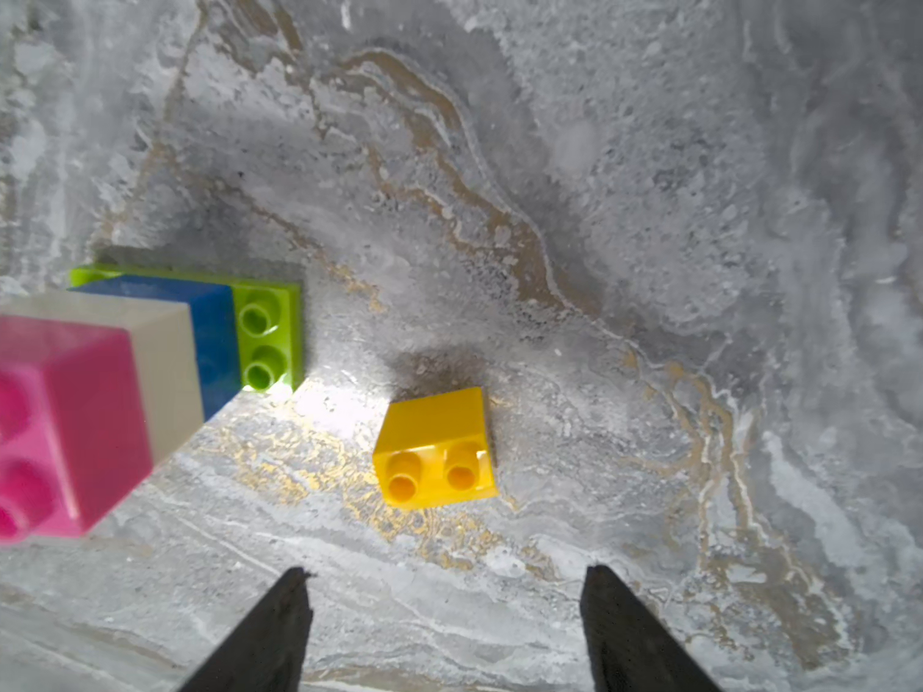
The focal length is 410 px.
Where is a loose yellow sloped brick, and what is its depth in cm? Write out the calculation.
Position in the image: (435, 447)
Edge pixels: (372, 462), (488, 441)
Size in pixels = sqrt((488 - 372)^2 + (462 - 441)^2) = 118 px
Actual size: about 3.3 cm
Depth = focal length * actual size / size in pixels = 410 * 3.3 / 118 = 11.5 cm
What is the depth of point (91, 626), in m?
0.179
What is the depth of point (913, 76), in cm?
10.3
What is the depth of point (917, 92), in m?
0.104
